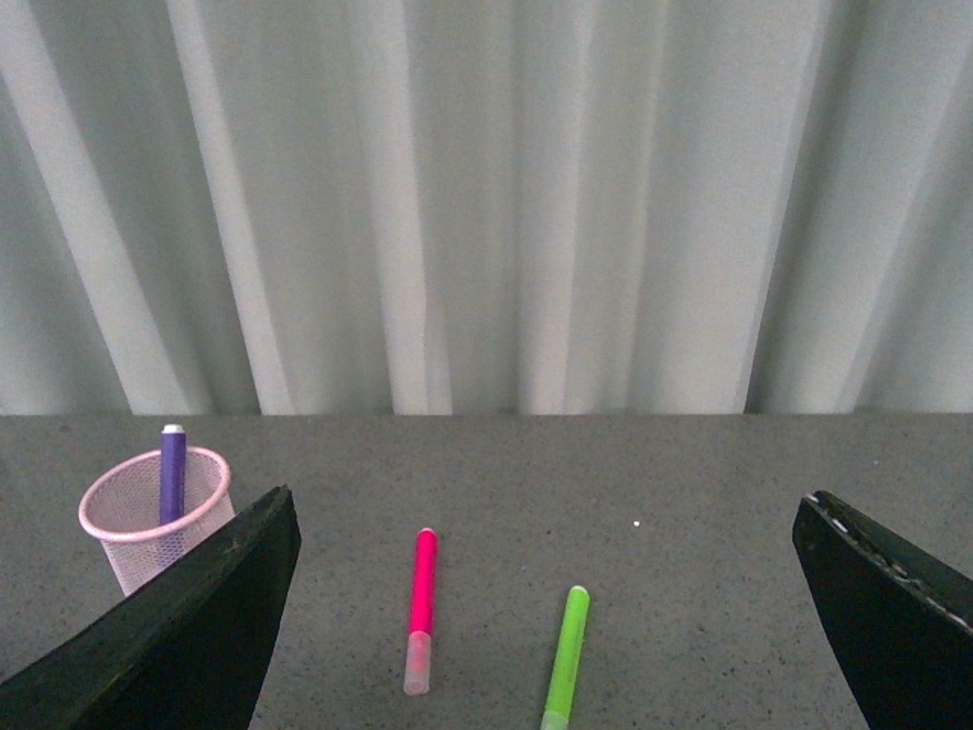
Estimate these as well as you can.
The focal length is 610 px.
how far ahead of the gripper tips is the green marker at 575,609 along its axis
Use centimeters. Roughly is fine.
~20 centimeters
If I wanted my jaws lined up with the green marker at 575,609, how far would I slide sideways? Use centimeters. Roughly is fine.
5 centimeters to the right
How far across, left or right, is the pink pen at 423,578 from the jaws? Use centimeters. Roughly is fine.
5 centimeters to the left
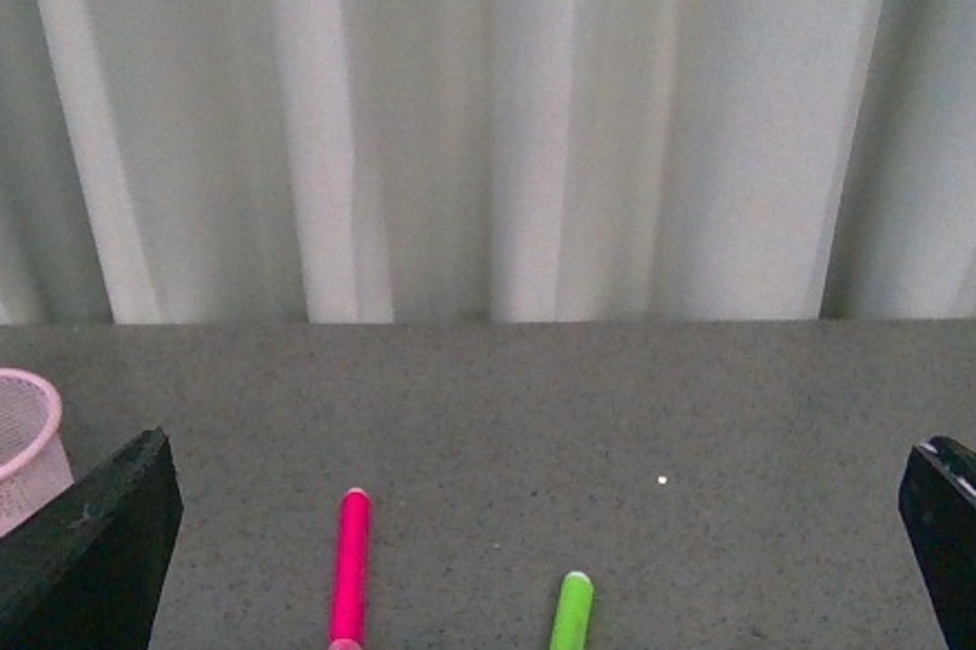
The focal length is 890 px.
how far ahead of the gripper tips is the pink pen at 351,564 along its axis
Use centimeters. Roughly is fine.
~23 centimeters
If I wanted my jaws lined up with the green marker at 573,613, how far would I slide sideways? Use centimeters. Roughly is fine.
5 centimeters to the right
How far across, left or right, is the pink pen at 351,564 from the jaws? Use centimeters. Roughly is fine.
6 centimeters to the left
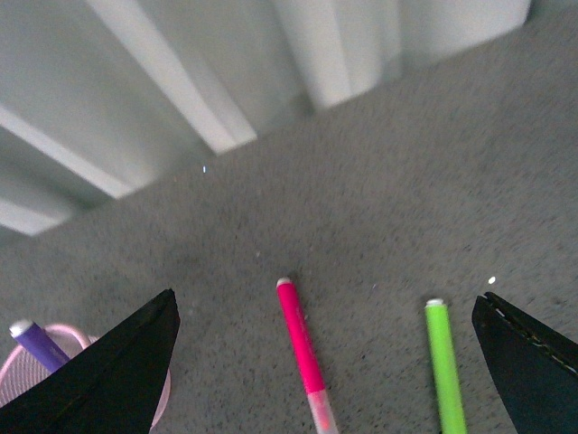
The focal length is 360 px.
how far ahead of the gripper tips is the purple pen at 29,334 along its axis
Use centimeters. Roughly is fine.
~11 centimeters
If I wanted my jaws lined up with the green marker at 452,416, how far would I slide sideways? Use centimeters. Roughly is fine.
10 centimeters to the right
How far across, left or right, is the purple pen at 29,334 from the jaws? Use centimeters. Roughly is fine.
20 centimeters to the left
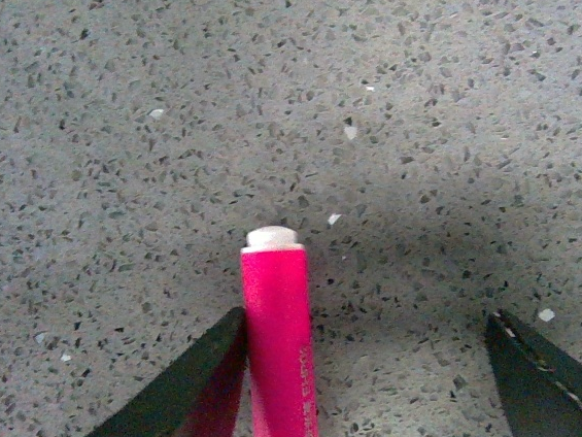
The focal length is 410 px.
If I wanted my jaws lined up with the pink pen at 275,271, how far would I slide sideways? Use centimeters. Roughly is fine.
2 centimeters to the left
